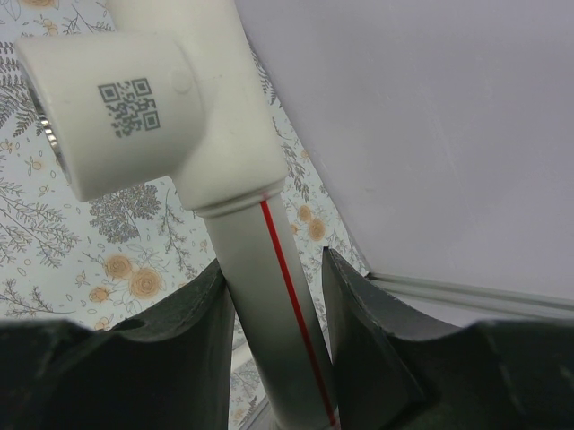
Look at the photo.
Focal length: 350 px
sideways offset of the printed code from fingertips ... Left 0.03 m
